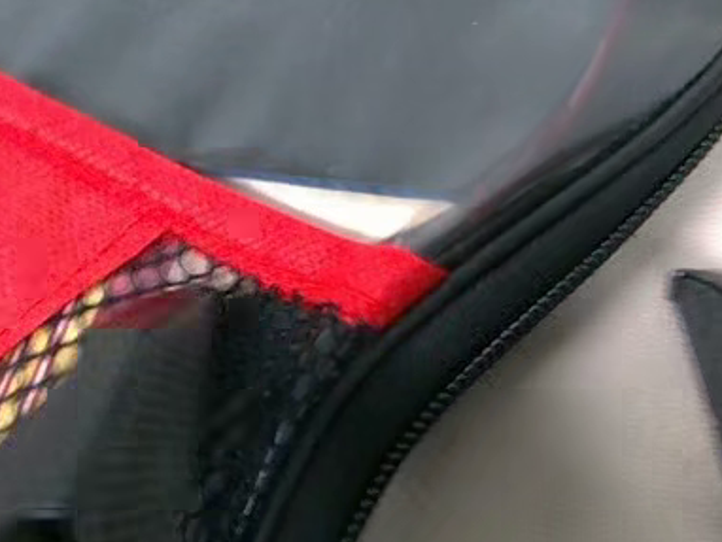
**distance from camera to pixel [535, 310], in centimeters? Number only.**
10.3

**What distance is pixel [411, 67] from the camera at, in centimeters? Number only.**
11.5

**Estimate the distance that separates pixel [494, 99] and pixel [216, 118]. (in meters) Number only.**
0.047

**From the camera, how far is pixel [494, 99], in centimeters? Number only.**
10.8

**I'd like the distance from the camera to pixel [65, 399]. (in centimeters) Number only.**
6.9

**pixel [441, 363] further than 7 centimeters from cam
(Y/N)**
Y.

